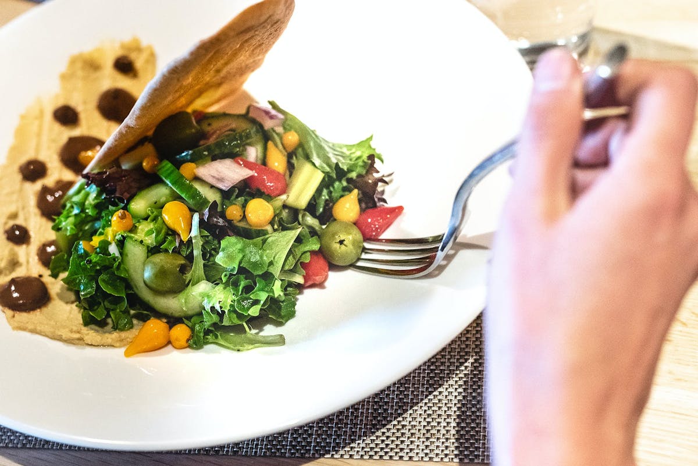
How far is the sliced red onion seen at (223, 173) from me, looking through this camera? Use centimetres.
Approximately 41.0 cm
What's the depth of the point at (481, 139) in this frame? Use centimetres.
Approximately 37.8 cm
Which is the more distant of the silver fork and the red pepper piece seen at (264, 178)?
The red pepper piece
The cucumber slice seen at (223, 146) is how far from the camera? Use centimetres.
Approximately 42.3 cm
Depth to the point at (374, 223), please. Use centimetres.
Approximately 40.1 cm
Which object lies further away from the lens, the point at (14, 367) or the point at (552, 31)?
The point at (552, 31)
